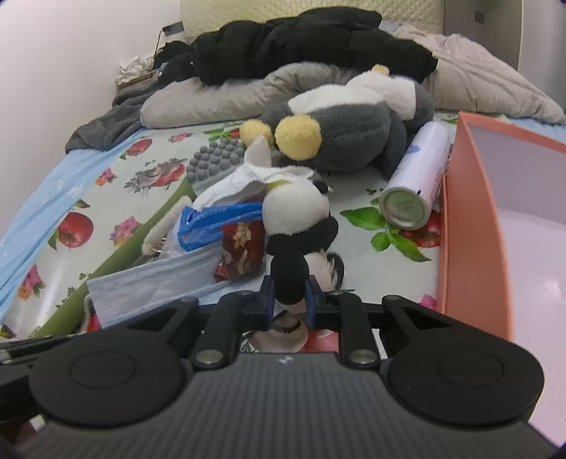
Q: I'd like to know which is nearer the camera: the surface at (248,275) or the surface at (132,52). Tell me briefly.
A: Pretty sure it's the surface at (248,275).
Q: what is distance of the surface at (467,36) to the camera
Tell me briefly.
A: Roughly 120.3 cm from the viewpoint.
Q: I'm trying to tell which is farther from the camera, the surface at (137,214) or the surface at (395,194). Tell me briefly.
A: The surface at (137,214) is farther.
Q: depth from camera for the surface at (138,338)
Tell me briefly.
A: I'd say 6.2 cm.
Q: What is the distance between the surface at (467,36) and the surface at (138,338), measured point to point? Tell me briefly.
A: Looks like 225.2 cm.
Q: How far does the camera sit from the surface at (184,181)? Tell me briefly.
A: Depth: 34.1 cm.
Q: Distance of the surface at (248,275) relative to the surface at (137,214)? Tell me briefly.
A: About 23.8 cm, straight-line.
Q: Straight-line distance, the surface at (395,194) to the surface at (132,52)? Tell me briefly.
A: 201.5 cm
